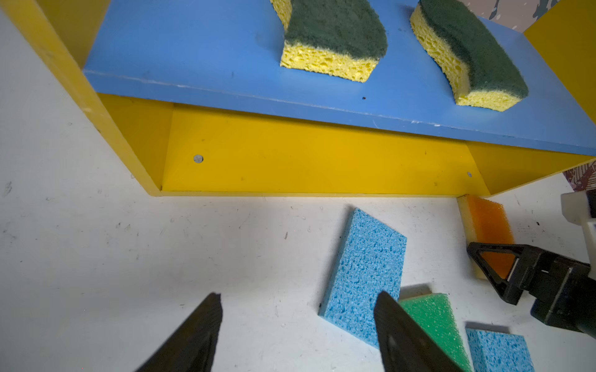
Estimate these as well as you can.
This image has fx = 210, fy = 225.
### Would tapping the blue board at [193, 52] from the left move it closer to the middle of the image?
yes

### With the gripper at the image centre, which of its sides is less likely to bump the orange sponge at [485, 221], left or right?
left

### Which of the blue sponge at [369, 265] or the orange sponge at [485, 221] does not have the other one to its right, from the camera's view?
the orange sponge

